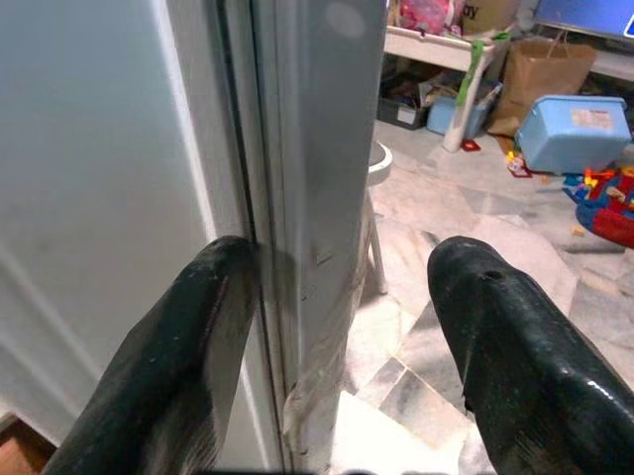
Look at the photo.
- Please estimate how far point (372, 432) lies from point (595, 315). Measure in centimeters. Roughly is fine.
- roughly 65 centimeters
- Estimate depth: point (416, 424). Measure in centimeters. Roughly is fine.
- roughly 84 centimeters
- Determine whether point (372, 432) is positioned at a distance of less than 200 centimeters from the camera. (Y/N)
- Y
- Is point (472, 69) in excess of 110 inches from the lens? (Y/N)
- N
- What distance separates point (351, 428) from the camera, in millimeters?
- roughly 833 millimeters
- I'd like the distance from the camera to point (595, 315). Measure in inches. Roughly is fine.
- roughly 40 inches
